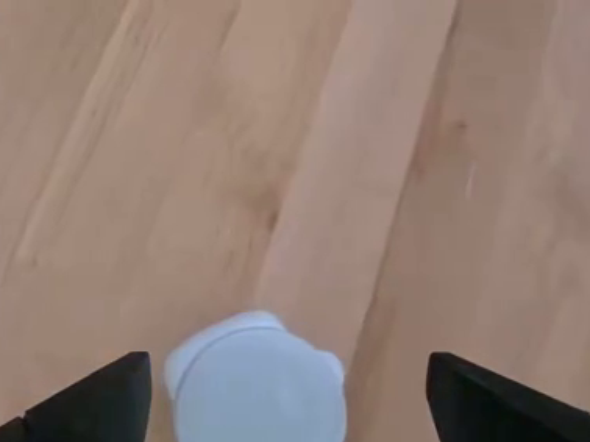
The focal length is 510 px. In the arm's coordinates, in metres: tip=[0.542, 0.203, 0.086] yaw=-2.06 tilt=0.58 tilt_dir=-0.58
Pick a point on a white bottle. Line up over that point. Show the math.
White bottle: pixel (255, 409)
Where the gripper would land: (293, 372)
Error right in the image ≈ -0.008 m
Error up in the image ≈ -0.008 m
Image right, in the arm's axes = (cos(yaw), sin(yaw)) = (cos(-2.06), sin(-2.06)) = (-0.470, -0.883)
Image up, in the arm's axes = (-sin(yaw), cos(yaw)) = (0.883, -0.470)
Move = error right · image right + error up · image up = -0.008 · (-0.470, -0.883) + (-0.008) · (0.883, -0.470) = (-0.003, 0.011) m
Goal = tip + move = (0.542, 0.203) + (-0.003, 0.011) = (0.539, 0.214) m
Length of the move = √((-0.003)² + 0.011²) = 0.011 m
Lined up already (within 0.02 m)? 0.011 < 0.02, so yes
